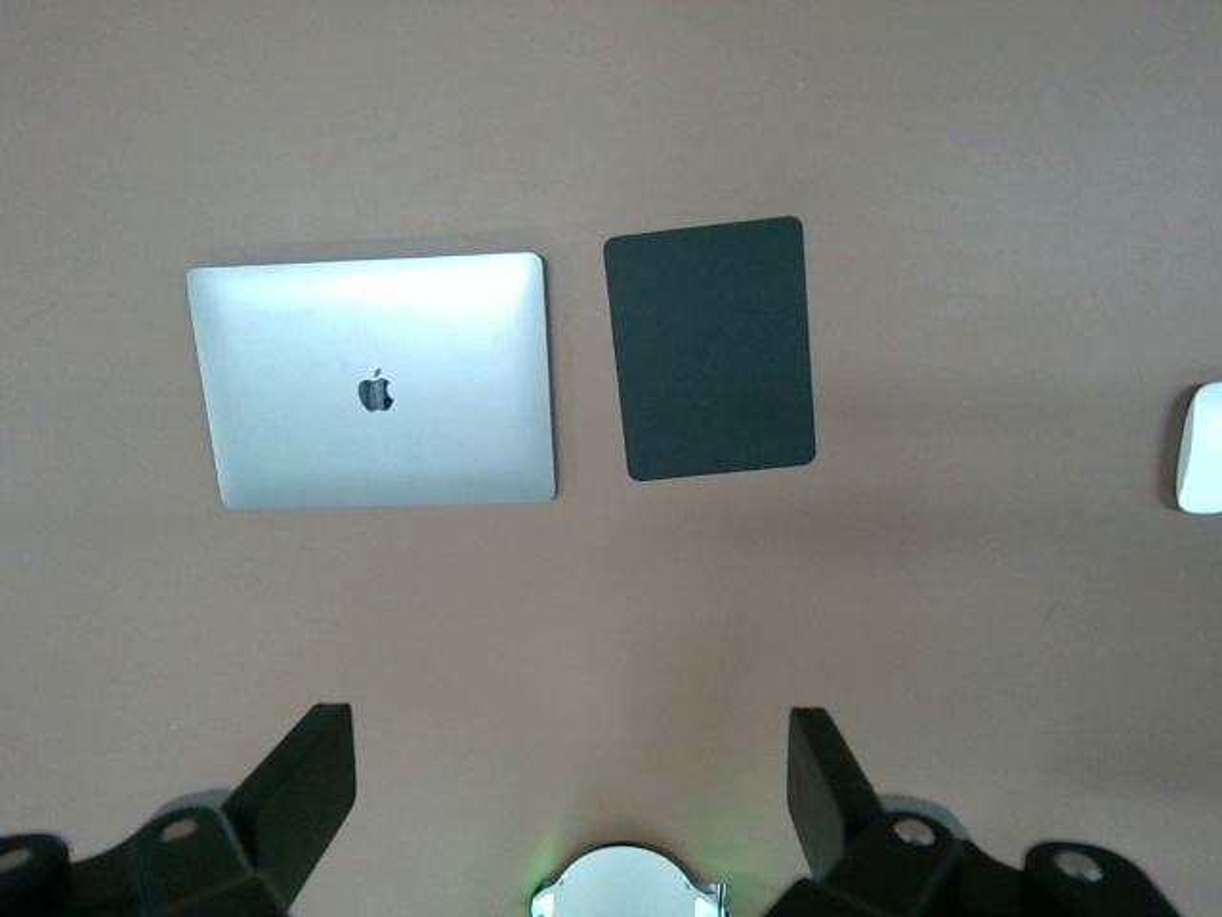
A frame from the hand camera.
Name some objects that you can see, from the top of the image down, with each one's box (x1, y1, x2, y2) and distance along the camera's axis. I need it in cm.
1. black mouse pad: [603, 218, 815, 481]; 62.5 cm
2. silver laptop: [187, 252, 556, 508]; 63.6 cm

